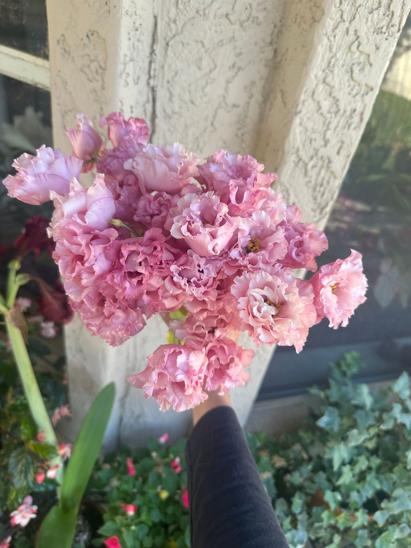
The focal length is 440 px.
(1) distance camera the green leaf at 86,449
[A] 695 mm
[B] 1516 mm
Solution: A
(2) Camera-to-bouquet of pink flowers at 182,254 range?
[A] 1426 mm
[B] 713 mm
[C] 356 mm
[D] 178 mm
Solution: C
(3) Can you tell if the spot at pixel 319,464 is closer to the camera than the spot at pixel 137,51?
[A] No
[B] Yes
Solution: A
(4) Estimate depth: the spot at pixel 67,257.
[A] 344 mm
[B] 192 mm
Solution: A
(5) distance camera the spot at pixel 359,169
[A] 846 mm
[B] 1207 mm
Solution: A
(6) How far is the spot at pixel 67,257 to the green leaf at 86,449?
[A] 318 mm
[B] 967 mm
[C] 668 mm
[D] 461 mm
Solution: D
